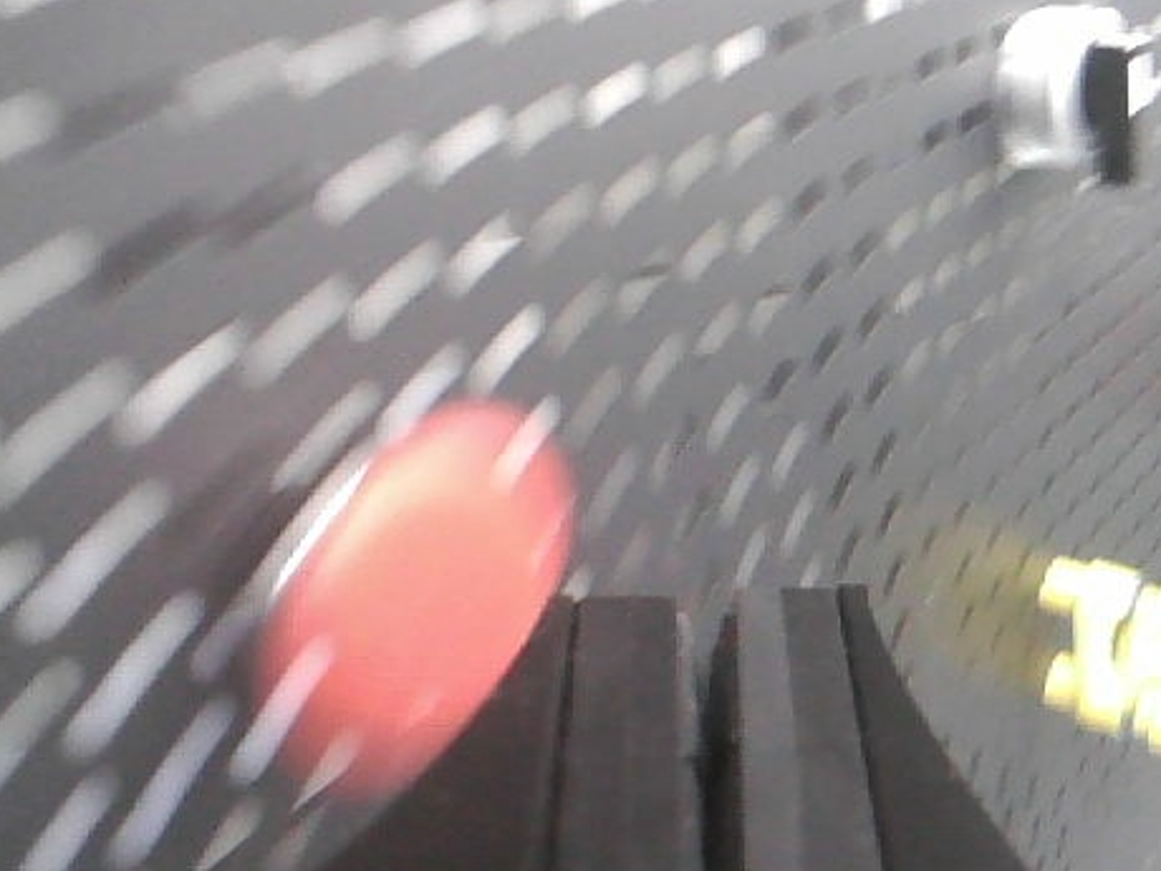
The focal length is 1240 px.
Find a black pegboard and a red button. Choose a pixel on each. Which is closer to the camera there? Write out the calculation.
Black pegboard: at (760, 311), depth ≈ 23.8 cm
Red button: at (417, 592), depth ≈ 16.1 cm
Compare the depths: 16.1 < 23.8
Closer: red button
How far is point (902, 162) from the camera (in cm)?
26.7
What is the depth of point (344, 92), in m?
0.16
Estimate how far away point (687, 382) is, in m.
0.23
